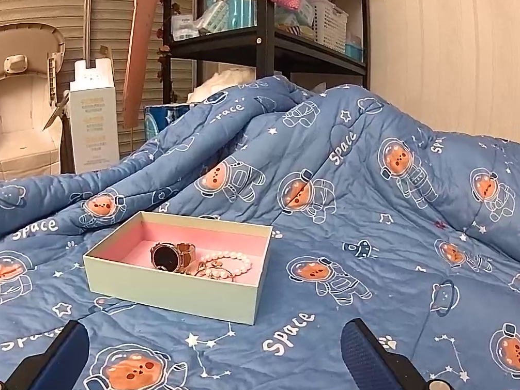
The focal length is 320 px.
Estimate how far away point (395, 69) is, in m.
1.135
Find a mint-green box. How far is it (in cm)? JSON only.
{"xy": [173, 295], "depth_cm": 32.8}
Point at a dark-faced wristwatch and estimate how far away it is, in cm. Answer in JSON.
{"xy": [166, 256], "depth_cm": 39.7}
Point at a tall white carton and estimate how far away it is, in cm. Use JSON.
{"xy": [95, 125], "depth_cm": 70.5}
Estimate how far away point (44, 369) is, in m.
0.076
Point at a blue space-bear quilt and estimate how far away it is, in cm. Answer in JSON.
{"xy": [369, 218], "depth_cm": 50.0}
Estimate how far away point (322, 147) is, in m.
0.509
